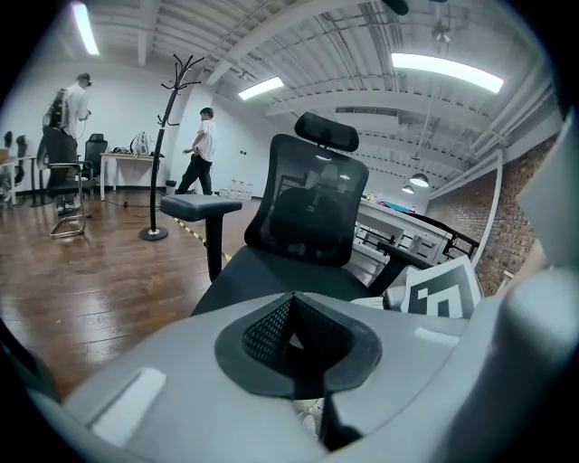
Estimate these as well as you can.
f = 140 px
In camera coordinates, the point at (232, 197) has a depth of 371 centimetres.
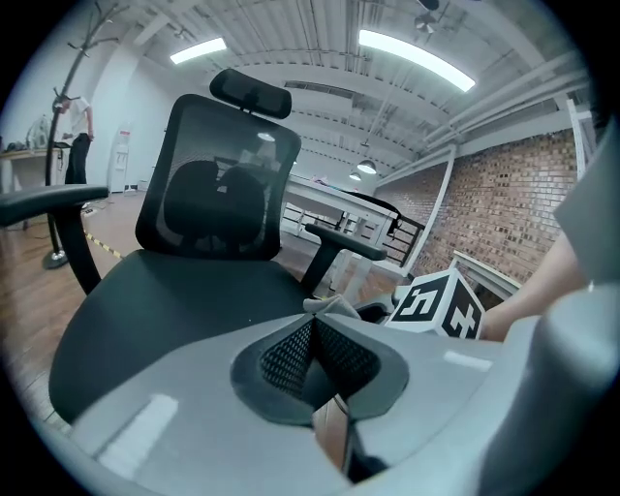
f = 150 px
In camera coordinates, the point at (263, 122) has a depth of 48 centimetres.
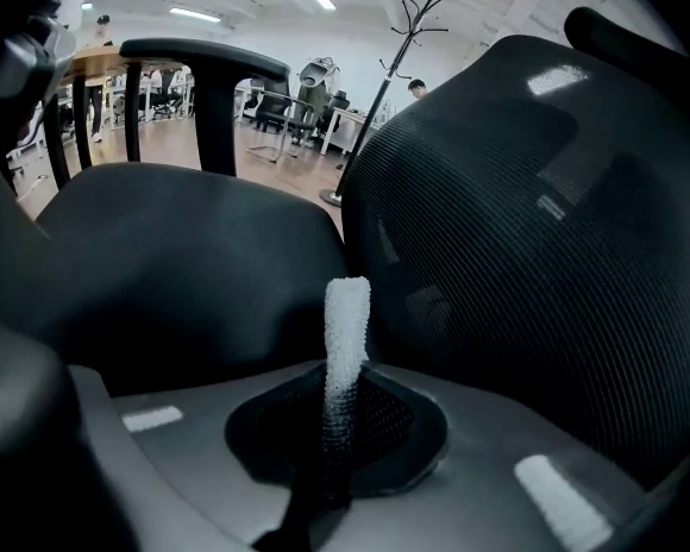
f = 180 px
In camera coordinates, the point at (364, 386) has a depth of 8 centimetres.
